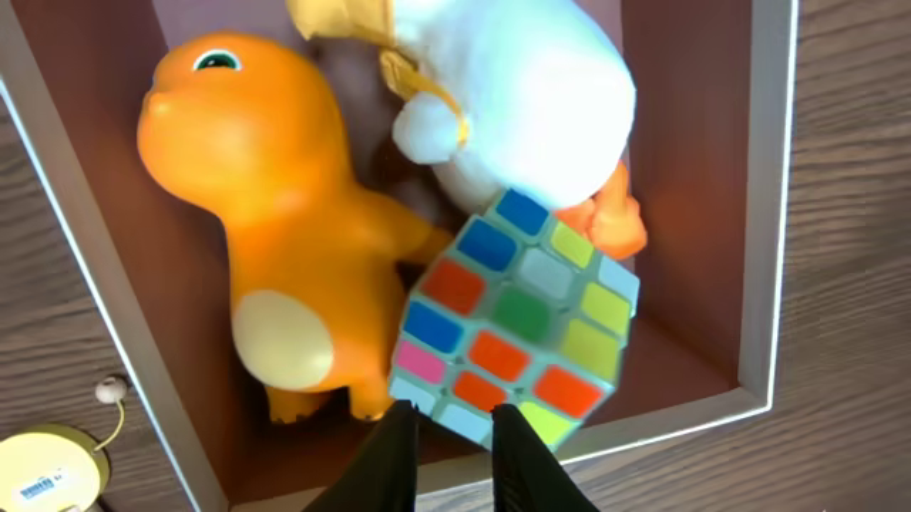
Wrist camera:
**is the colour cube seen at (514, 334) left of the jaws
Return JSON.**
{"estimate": false}

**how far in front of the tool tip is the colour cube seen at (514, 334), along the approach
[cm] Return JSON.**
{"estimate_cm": 3.8}

